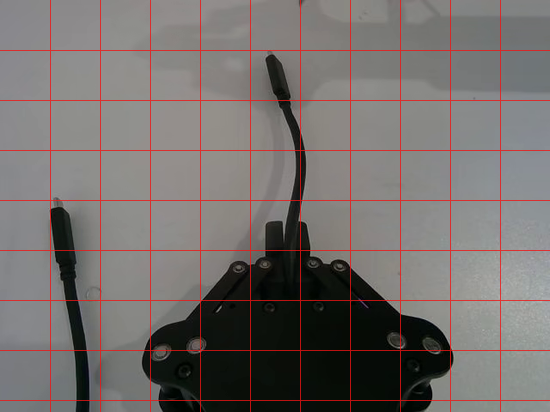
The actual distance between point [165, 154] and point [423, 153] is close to 15.2 cm.
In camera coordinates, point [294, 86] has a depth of 21.7 cm.
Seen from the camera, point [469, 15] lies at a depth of 26.5 cm.
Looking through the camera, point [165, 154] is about 19.3 cm away.
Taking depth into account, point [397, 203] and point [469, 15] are 18.9 cm apart.
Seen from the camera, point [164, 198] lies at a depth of 18.3 cm.
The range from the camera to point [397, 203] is 18.5 cm.
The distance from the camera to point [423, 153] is 20.2 cm.
